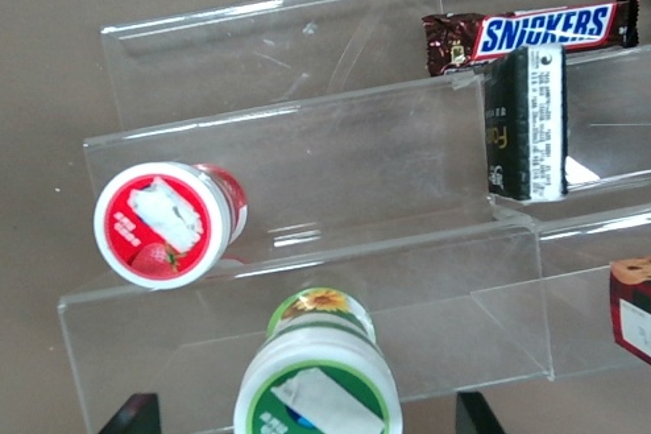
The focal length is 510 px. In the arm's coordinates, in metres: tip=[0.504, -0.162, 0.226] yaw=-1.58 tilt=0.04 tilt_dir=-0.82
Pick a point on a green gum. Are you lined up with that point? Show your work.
Green gum: pixel (316, 413)
Going straight down, the gripper lands at: (310, 395)
Gap right in the picture ~ 0.002 m
Gap up in the picture ~ -0.006 m
Picture right, in the arm's axes = (cos(yaw), sin(yaw)) = (cos(-1.58), sin(-1.58)) = (-0.009, -1.000)
Picture up, in the arm's axes = (-sin(yaw), cos(yaw)) = (1.000, -0.009)
Move = gap right * picture right + gap up * picture up = 0.002 * (-0.009, -1.000) + (-0.006) * (1.000, -0.009) = (-0.006, -0.002) m
Target = tip + move = (0.504, -0.162) + (-0.006, -0.002) = (0.498, -0.164) m
Distance to move = sqrt((-0.006)**2 + (-0.002)**2) = 0.006 m
Lined up (within 0.02 m)? 0.006 < 0.02, so yes
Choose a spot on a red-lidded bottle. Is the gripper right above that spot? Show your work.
Red-lidded bottle: pixel (166, 224)
Going straight down, the gripper lands at: (310, 395)
Gap right in the picture ~ -0.061 m
Gap up in the picture ~ 0.047 m
Picture right, in the arm's axes = (cos(yaw), sin(yaw)) = (cos(-1.58), sin(-1.58)) = (-0.009, -1.000)
Picture up, in the arm's axes = (-sin(yaw), cos(yaw)) = (1.000, -0.009)
Move = gap right * picture right + gap up * picture up = -0.061 * (-0.009, -1.000) + 0.047 * (1.000, -0.009) = (0.048, 0.061) m
Target = tip + move = (0.504, -0.162) + (0.048, 0.061) = (0.552, -0.101) m
Distance to move = sqrt(0.048**2 + 0.061**2) = 0.078 m
Lined up (within 0.02 m)? 0.078 >= 0.02, so no
